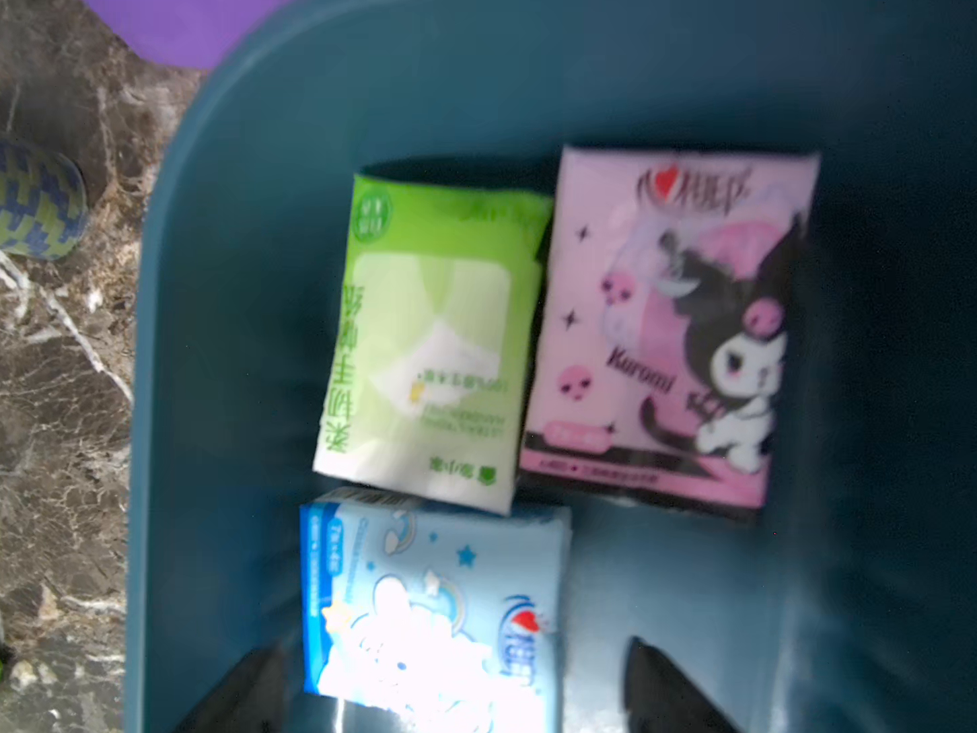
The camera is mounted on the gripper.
> I'm wondering whether the pink packet at pixel column 661, row 326 is less wide than 6 centimetres. Write 1 for yes and 0 for no.
1
